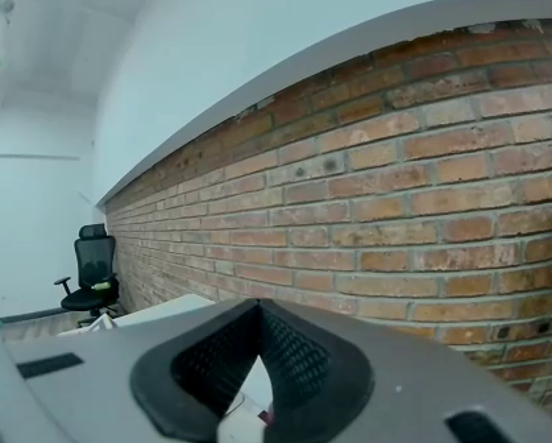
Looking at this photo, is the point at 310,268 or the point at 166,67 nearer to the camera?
the point at 310,268

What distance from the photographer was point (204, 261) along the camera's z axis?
80.7 centimetres

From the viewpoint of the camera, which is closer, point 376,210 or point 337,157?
point 376,210

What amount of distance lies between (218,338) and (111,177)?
1.840 metres

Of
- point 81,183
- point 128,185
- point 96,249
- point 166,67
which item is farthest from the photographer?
point 81,183

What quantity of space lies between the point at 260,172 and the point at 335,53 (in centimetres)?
37.4

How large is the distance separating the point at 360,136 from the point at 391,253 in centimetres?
27.2

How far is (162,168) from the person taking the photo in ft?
3.240

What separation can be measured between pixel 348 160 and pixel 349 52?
0.243m

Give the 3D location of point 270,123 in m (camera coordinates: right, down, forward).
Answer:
(-0.014, -0.291, 0.550)

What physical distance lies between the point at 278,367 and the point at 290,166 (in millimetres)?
498

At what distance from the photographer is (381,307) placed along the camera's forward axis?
0.426 metres

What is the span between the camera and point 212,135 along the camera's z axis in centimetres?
70.6

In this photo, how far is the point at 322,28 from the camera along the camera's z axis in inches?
11.37

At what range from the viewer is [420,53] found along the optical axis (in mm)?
298

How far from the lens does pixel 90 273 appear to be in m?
1.683

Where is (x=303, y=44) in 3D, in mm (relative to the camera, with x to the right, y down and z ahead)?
(61, -359, 317)

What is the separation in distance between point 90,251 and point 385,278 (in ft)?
8.583

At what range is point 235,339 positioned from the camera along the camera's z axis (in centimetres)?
8.4

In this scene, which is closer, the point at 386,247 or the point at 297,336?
the point at 297,336

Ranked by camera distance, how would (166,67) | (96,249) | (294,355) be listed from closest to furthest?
(294,355), (166,67), (96,249)

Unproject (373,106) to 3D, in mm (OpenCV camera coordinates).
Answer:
(224, -257, 386)

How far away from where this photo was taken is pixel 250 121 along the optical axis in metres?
0.591
